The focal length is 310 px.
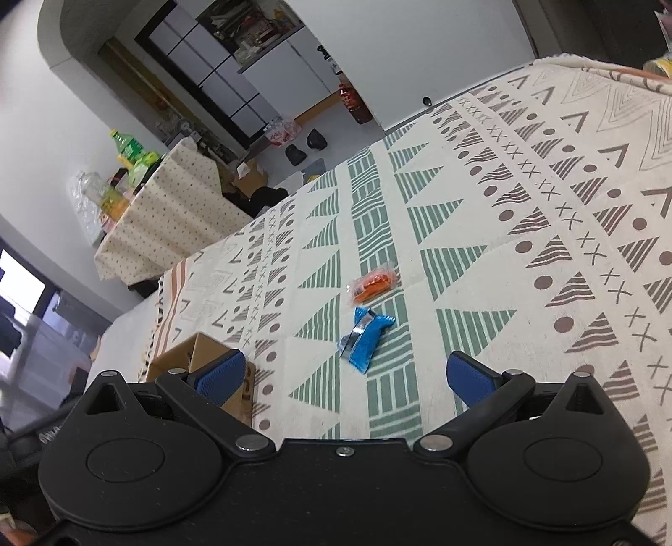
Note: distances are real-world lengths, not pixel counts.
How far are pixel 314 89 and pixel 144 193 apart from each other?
2040 mm

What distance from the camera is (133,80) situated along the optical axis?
7.276ft

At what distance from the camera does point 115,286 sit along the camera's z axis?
4.837ft

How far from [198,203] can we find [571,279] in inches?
39.09

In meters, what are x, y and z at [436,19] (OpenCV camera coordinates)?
(0.397, -1.123, 0.981)

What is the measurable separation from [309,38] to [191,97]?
150.3 centimetres

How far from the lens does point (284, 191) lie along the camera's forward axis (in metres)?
1.780

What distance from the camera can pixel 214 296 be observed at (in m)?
0.625

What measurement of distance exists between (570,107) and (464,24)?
1.152 metres

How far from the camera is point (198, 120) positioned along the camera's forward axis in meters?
2.791

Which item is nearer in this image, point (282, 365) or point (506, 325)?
point (506, 325)

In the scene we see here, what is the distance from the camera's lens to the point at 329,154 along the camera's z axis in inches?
70.88

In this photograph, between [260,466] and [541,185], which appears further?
[541,185]

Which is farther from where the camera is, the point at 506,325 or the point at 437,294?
the point at 437,294

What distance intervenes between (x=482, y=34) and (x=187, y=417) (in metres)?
1.627

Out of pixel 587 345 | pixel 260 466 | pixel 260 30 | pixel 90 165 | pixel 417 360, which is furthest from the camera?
pixel 260 30

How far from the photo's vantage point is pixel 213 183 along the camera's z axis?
3.296 feet

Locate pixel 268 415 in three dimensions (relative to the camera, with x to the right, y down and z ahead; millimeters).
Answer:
(-90, 162, 332)

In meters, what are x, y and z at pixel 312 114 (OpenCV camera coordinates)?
(-0.283, -1.398, 2.451)

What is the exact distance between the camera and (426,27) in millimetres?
1019

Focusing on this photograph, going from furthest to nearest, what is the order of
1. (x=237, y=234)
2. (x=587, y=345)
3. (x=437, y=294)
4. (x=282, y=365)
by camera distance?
(x=237, y=234)
(x=282, y=365)
(x=437, y=294)
(x=587, y=345)

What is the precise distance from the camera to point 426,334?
0.918 feet

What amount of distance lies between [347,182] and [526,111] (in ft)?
1.087
